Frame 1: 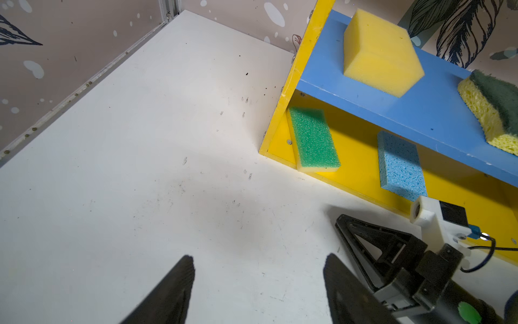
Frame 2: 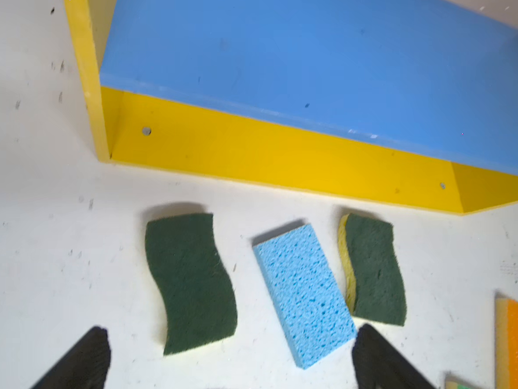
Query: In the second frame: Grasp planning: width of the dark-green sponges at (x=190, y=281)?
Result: A grasp on the dark-green sponges at (x=190, y=281) requires a jaw opening of about 2.6 inches.
